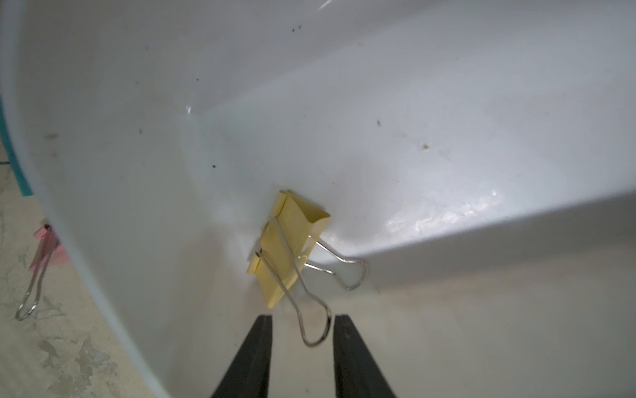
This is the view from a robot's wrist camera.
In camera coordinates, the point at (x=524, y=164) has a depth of 10.5cm.
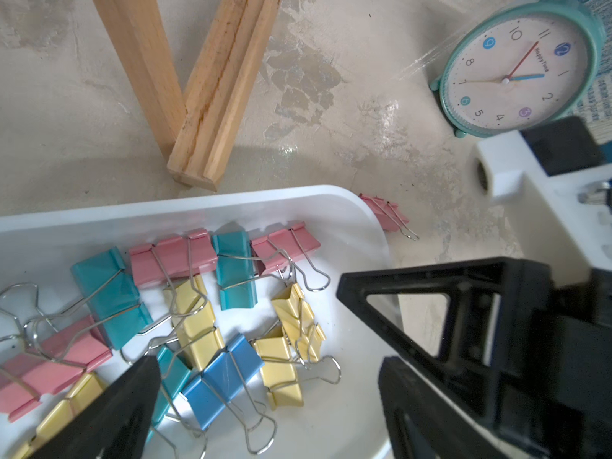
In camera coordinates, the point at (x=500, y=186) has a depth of 14.8cm.
